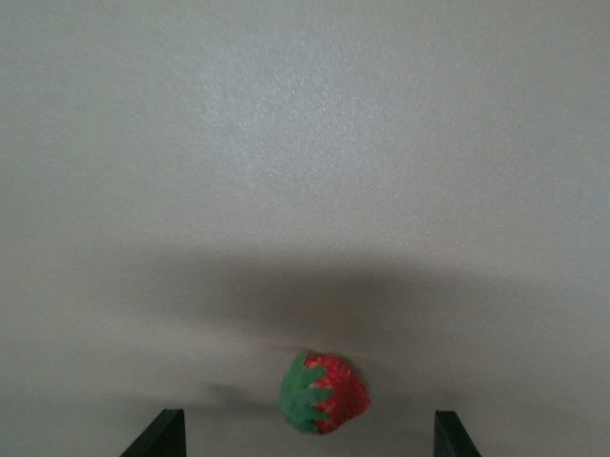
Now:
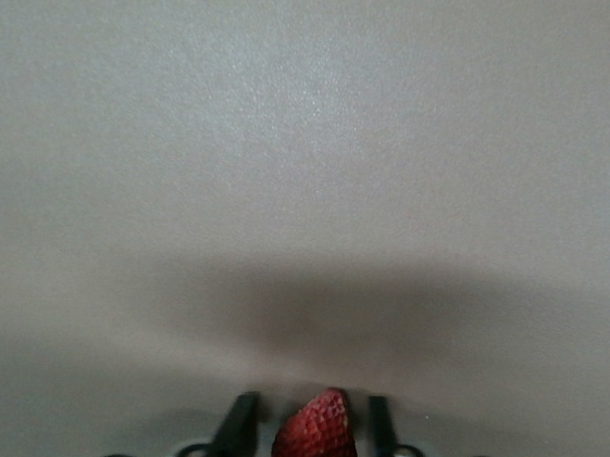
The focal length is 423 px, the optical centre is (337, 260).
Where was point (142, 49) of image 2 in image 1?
[393, 244]
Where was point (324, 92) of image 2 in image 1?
[530, 275]
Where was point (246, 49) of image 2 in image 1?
[473, 243]
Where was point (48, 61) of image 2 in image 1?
[318, 254]
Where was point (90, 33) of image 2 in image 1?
[353, 232]
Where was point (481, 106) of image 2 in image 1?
out of view
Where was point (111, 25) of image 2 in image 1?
[370, 227]
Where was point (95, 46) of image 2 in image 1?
[356, 242]
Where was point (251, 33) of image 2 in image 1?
[478, 231]
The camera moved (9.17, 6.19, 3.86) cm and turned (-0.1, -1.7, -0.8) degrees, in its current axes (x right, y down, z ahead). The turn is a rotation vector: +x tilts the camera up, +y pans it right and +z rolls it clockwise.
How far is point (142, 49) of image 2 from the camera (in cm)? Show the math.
Match in image 1: (393, 244)
Lens distortion: small
Without the rotation = (393, 244) rotated by (0.1, 1.7, 0.8) degrees = (406, 244)
Parallax in x = 406 - 142 = 264 px
Pixels from centre = 406 - 337 = 69 px
Depth = (focal length · move right - pixels from centre · move ahead) / parallax = (423 · 9.17 - 69 · 3.86) / 264 = (3878.91 - 266.34) / 264 = 3612.57 / 264 = 13.7 cm
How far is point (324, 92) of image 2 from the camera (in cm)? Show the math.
Match in image 1: (530, 275)
Lens distortion: small
Without the rotation = (530, 275) rotated by (0.1, 1.7, 0.8) degrees = (545, 277)
Parallax in x = 545 - 324 = 221 px
Pixels from centre = 545 - 337 = 208 px
Depth = (focal length · move right - pixels from centre · move ahead) / parallax = (423 · 9.17 - 208 · 3.86) / 221 = (3878.91 - 802.88) / 221 = 3076.03 / 221 = 13.9 cm
